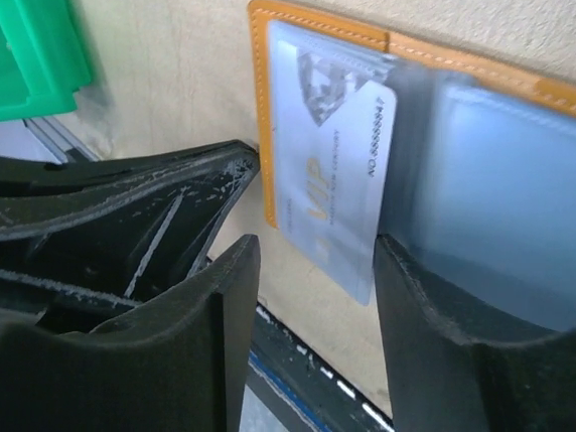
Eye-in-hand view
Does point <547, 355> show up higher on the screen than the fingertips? No.
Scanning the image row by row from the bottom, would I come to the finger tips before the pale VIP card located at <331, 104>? Yes.
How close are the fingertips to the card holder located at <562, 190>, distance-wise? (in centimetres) Approximately 7.8 cm.
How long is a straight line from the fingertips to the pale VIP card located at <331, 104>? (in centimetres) The fingertips are 4.6 cm from the pale VIP card located at <331, 104>.
